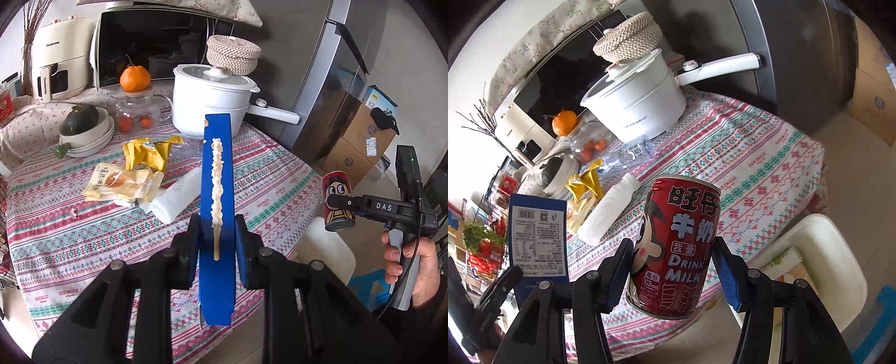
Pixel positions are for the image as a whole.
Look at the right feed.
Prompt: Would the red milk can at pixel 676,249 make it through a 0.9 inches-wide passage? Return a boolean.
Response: False

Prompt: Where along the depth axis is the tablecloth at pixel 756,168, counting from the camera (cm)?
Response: ~25.6 centimeters.

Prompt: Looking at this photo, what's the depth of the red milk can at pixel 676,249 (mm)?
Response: ~89 millimeters.

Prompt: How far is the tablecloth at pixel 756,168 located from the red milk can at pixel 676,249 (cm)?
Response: ~22.7 centimeters.

